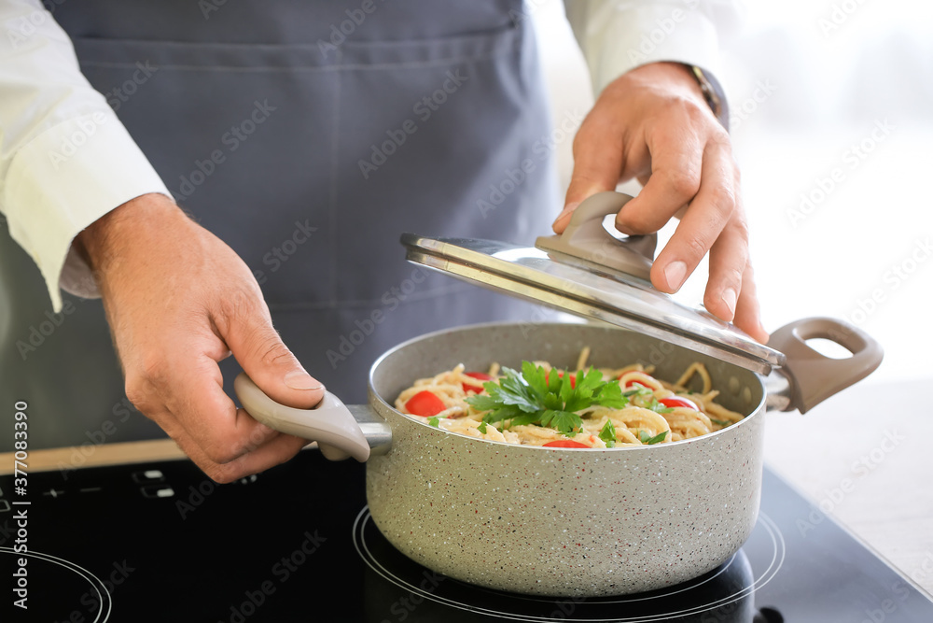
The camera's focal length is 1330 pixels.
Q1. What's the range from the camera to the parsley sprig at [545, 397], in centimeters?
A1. 72.1

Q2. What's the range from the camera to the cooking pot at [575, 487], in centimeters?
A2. 62.2

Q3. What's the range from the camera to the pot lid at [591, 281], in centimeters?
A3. 64.9

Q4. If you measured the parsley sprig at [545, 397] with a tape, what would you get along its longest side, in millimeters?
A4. 86

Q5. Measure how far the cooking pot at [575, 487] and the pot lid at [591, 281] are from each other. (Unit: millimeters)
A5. 101

